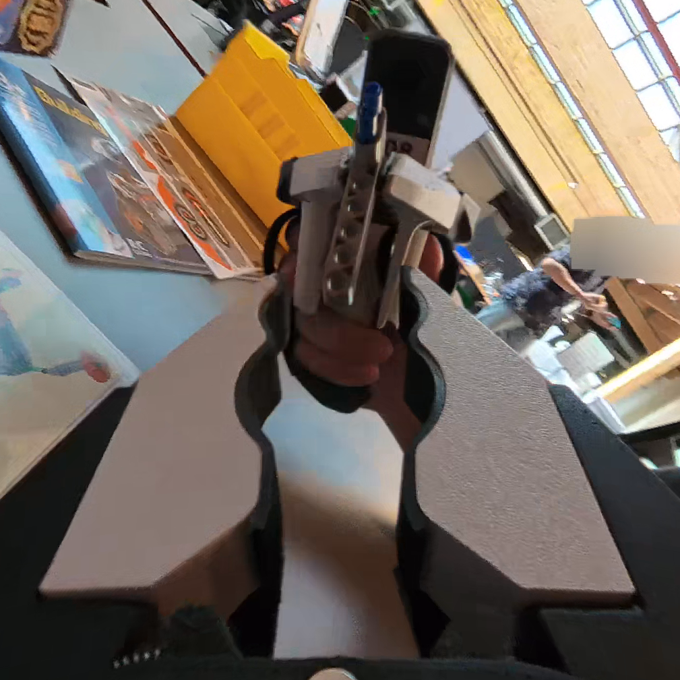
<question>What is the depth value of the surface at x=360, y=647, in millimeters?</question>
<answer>roughly 246 mm</answer>
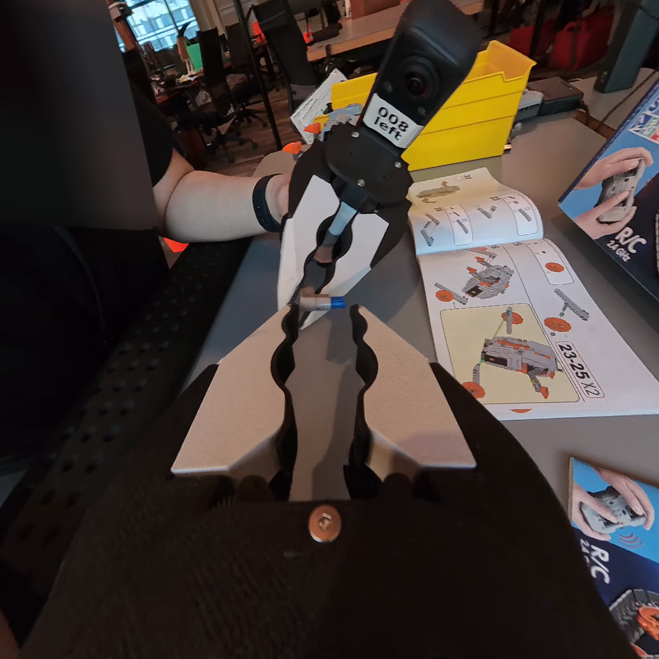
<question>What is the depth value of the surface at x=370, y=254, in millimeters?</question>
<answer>roughly 196 mm</answer>
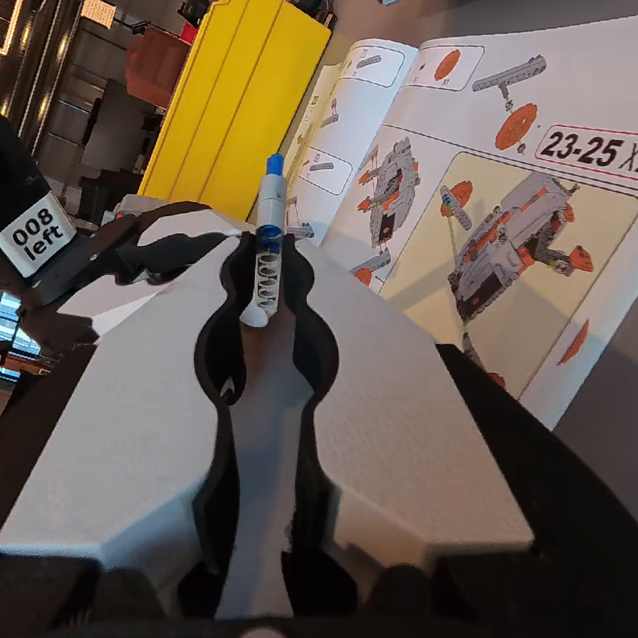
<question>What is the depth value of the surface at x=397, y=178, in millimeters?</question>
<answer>roughly 235 mm</answer>
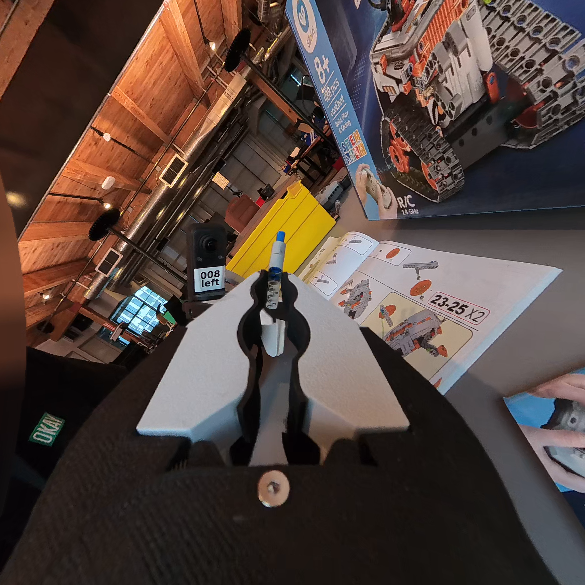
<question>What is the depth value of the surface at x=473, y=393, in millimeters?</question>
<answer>roughly 137 mm</answer>
